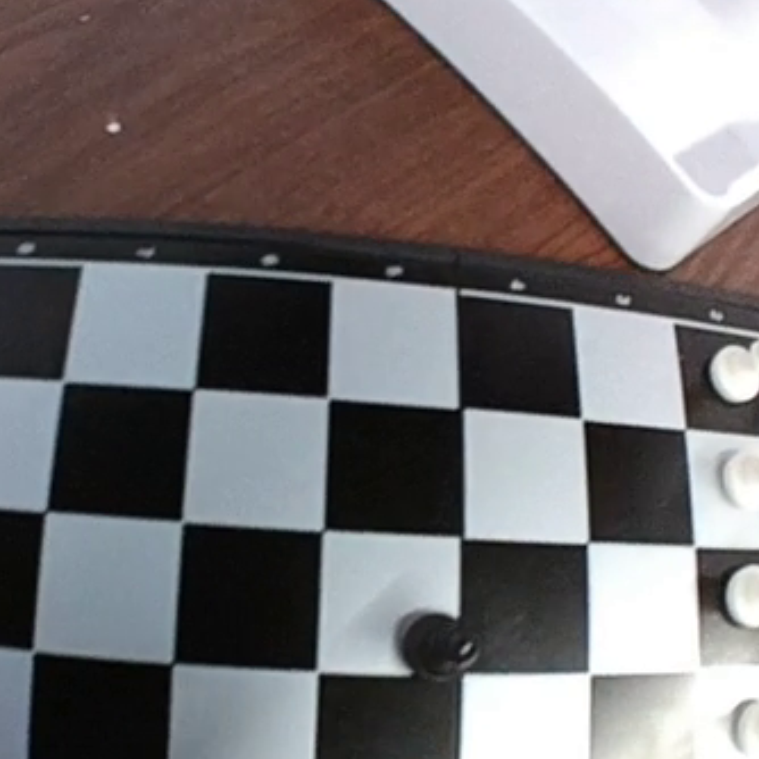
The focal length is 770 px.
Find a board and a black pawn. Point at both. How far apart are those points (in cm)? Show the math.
Board: at (196, 455), depth ≈ 17.3 cm
Black pawn: at (439, 648), depth ≈ 16.3 cm
Gap in the image plane ≈ 6.9 cm
Depth gap = 17.3 − 16.3 = 1.0 cm
Total distance = √(gap in the image plane² + depth gap²) = √(6.9² + 1.0²) = 7.0 cm
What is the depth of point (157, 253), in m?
0.186
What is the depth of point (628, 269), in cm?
21.8
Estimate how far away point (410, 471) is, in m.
0.177
